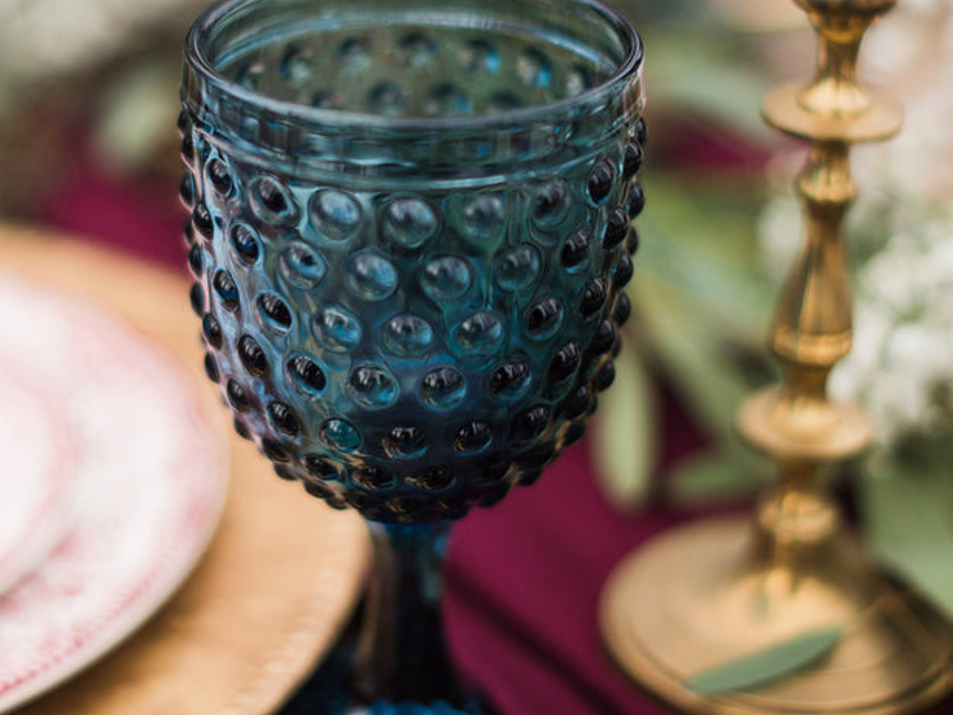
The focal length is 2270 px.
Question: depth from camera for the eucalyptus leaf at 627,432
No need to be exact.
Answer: about 55 cm

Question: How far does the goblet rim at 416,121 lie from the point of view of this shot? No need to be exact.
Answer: about 39 cm

